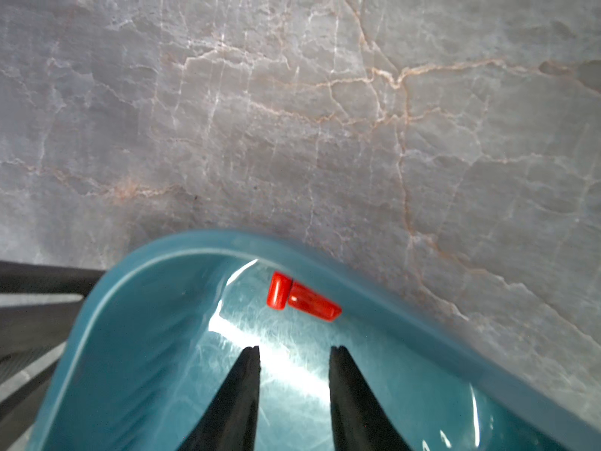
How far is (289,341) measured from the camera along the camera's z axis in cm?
12.6

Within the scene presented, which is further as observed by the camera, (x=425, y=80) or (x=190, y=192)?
(x=190, y=192)

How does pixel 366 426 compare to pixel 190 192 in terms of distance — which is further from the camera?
pixel 190 192

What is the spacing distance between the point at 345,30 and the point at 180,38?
8.4cm

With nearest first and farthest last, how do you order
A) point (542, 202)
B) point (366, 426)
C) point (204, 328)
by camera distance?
point (366, 426) → point (542, 202) → point (204, 328)

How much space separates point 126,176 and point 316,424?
6.30 inches

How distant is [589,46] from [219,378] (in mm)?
211

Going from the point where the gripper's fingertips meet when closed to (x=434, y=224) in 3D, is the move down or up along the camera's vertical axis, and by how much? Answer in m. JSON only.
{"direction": "up", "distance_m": 0.049}

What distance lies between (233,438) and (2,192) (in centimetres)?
20.4

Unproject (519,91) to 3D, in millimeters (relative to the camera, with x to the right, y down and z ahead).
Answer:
(90, -52, 107)

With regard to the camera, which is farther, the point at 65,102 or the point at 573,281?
the point at 65,102

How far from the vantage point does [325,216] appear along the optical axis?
4.86 inches

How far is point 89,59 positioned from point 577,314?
0.27m

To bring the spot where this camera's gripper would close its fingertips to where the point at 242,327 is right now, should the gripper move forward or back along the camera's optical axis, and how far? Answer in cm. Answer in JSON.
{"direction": "forward", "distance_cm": 3.4}

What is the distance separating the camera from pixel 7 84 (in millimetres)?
146

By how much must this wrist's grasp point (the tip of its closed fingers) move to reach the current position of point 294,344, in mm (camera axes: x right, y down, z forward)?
(0, 6, 30)

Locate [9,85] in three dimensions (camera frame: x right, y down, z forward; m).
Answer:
(-0.178, -0.080, 0.146)

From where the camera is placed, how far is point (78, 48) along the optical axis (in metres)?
0.14

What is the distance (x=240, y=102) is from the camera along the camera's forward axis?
4.91 inches

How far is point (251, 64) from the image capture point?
122 mm

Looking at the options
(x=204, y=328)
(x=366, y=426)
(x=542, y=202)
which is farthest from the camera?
(x=204, y=328)

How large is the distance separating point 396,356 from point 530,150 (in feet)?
0.33

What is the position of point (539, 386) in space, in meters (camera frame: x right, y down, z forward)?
(0.104, 0.066, 0.116)

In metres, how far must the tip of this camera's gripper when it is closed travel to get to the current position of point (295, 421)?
0.06

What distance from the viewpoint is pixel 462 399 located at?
114 mm

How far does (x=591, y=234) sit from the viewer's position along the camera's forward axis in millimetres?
108

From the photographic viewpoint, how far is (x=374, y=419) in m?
0.07
